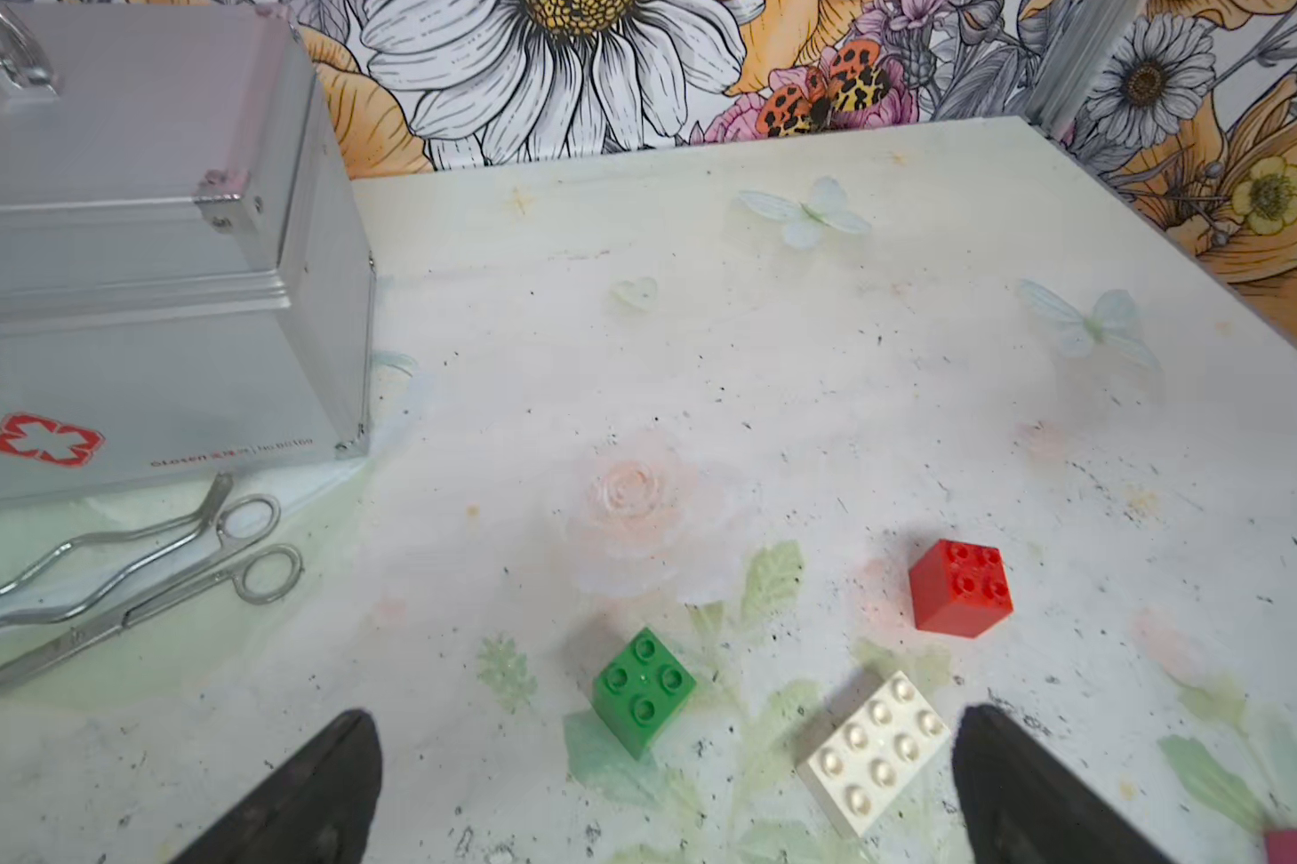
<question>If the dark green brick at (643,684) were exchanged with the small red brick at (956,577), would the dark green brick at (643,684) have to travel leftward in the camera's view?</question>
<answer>No</answer>
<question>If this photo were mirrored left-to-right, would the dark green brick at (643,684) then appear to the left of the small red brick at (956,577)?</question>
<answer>No</answer>
